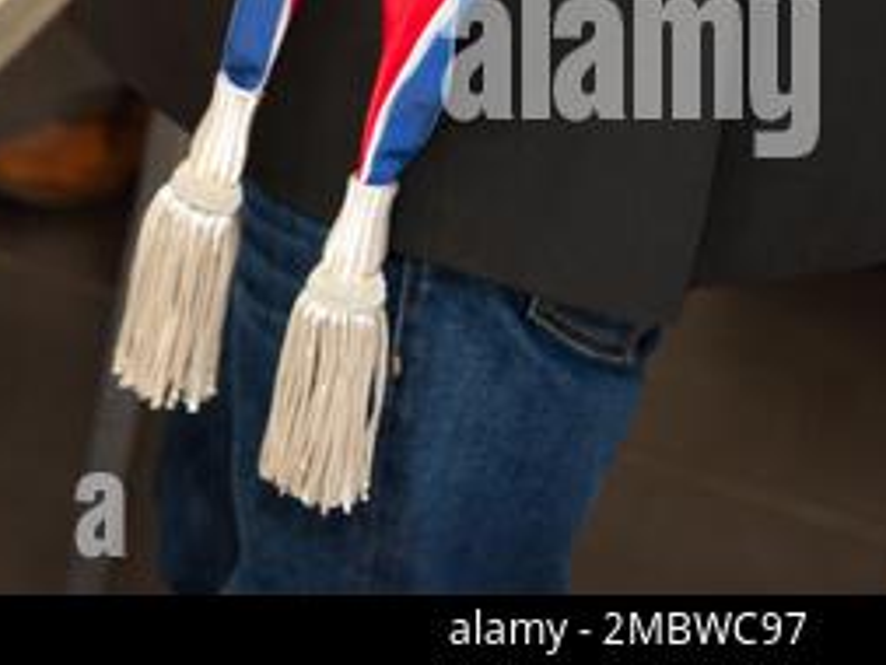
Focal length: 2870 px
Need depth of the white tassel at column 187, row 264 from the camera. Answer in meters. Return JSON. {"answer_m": 1.32}
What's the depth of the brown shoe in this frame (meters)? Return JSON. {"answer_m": 2.20}
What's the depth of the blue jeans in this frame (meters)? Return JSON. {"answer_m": 1.36}
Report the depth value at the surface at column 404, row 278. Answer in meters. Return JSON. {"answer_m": 1.33}
